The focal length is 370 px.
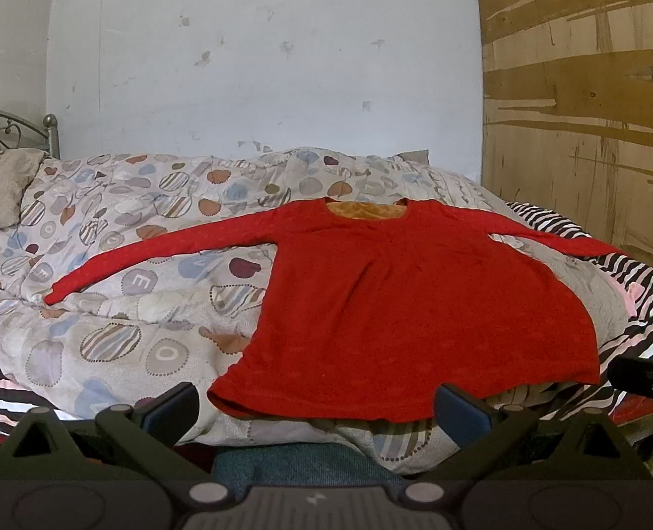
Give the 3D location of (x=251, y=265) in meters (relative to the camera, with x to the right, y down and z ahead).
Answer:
(-0.104, 0.000, 0.510)

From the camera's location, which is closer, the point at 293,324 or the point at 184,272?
the point at 293,324

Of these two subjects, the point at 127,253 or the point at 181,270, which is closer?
the point at 181,270

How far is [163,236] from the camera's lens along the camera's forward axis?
61.8cm

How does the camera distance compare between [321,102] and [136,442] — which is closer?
[136,442]

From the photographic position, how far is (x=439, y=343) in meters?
0.32

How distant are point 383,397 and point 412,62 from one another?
174.6 cm

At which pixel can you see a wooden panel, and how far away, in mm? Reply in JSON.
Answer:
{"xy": [601, 127], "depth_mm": 840}

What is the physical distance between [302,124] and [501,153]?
37.19 inches

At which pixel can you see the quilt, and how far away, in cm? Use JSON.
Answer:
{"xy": [139, 284], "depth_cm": 48.6}

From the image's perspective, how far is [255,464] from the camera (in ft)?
0.77

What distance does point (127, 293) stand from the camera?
1.563ft

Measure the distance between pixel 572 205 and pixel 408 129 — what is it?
90.1 centimetres

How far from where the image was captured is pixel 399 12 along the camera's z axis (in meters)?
1.48

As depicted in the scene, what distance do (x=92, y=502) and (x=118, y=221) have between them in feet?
2.40

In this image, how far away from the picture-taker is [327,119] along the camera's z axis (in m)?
1.67

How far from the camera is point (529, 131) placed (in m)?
1.27

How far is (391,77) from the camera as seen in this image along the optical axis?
1600 millimetres

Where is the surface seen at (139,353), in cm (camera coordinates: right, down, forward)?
(-19.5, 9.0, 34.1)
